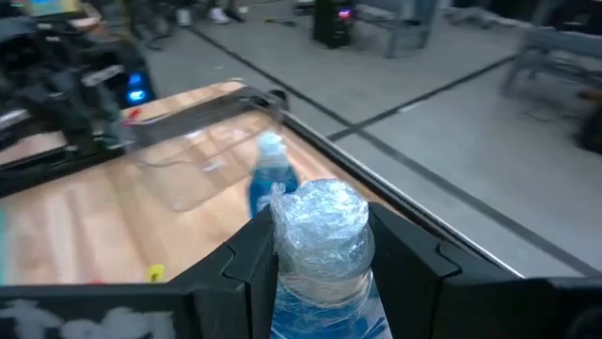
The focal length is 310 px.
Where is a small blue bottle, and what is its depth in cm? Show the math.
Position in the image: (273, 170)
Opposite edges: (253, 173), (297, 182)
Apparent size = sqrt((297 - 253)^2 + (182 - 173)^2) = 45 px
Physical size: about 5.8 cm
Distance from the camera = focal length * physical size / apparent size = 310 * 5.8 / 45 = 40.0 cm
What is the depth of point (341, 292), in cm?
9.7
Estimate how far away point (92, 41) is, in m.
0.397
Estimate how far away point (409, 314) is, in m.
0.073
